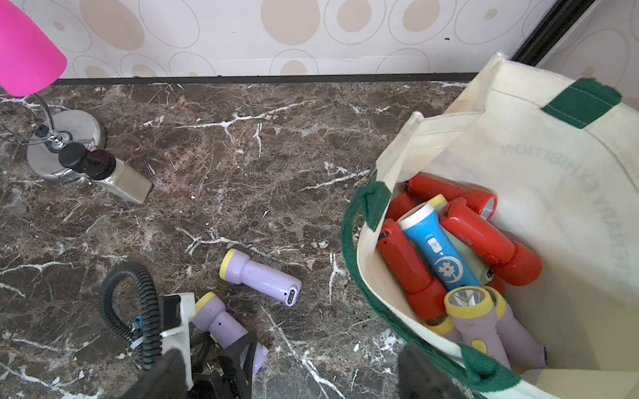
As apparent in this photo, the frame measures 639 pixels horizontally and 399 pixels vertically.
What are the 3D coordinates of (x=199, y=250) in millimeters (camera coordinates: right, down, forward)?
(-201, 79, 430)

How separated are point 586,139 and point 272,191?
0.39 meters

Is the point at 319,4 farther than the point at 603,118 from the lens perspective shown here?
Yes

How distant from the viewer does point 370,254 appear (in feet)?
0.94

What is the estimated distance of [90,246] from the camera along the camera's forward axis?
42.5 centimetres

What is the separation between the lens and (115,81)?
0.56 meters

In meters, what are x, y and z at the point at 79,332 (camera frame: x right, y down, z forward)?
(-0.374, 0.194, 0.378)

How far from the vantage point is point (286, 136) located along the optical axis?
51.1cm

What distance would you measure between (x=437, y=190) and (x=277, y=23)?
38.6cm

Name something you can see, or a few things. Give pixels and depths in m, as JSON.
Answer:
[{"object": "bag", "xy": [575, 168], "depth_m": 0.303}, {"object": "worktop", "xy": [224, 168], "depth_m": 0.483}]

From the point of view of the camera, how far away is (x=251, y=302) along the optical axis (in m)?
0.40

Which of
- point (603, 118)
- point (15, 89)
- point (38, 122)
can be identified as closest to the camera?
point (603, 118)

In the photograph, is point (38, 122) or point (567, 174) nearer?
point (567, 174)

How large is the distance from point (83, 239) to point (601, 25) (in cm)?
86.2

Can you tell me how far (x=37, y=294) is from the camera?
39.5cm

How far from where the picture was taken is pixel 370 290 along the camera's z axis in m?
0.25

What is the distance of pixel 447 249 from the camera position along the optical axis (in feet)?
1.14

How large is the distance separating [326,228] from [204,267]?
0.21 m
